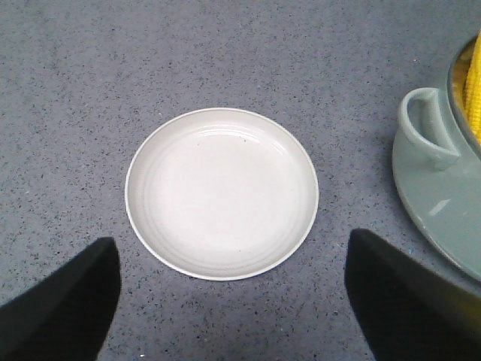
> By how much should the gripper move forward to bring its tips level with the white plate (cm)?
25.9
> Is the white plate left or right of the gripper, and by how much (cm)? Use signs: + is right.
-0.6
